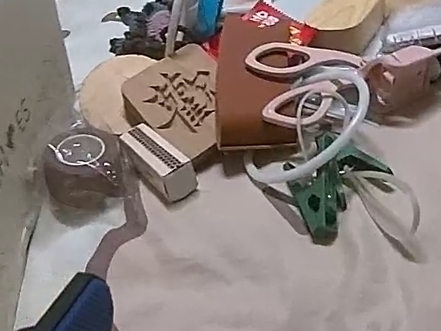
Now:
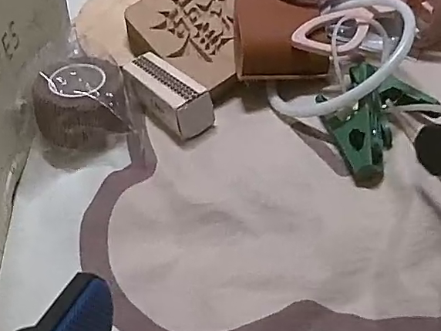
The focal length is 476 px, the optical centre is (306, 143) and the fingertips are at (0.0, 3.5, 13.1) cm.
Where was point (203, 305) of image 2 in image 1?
out of view
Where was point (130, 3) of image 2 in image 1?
[127, 77]
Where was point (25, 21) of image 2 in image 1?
[35, 96]
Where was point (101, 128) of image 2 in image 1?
[100, 192]
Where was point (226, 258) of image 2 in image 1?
[203, 301]
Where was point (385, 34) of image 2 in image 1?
[347, 105]
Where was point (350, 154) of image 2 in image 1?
[308, 215]
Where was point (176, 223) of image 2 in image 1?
[162, 272]
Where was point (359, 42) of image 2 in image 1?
[323, 114]
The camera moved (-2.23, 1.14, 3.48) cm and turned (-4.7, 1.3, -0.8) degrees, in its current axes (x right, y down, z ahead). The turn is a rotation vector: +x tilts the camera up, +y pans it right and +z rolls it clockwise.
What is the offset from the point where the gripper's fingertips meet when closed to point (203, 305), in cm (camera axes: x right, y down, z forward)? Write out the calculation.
In image 1: out of view, so can't triangulate
Estimated depth ≈ 15.2 cm
Right of the camera ≈ -3.5 cm
Down from the camera ≈ 5.5 cm
From the fingertips = (right, down, depth) - fingertips = (-3.5, 5.5, 15.2) - (0.0, 3.5, 13.1) = (-3.5, 2.0, 2.1) cm
If I closed now, would that point be between the fingertips? no
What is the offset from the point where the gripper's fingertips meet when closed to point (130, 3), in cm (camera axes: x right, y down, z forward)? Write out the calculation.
In image 1: (127, 77)
Lens distortion: too large to triangulate
Estimated depth ≈ 25.8 cm
Right of the camera ≈ -10.4 cm
Down from the camera ≈ -8.3 cm
From the fingertips = (right, down, depth) - fingertips = (-10.4, -8.3, 25.8) - (0.0, 3.5, 13.1) = (-10.4, -11.8, 12.7) cm
If I closed now, would that point be between the fingertips? no
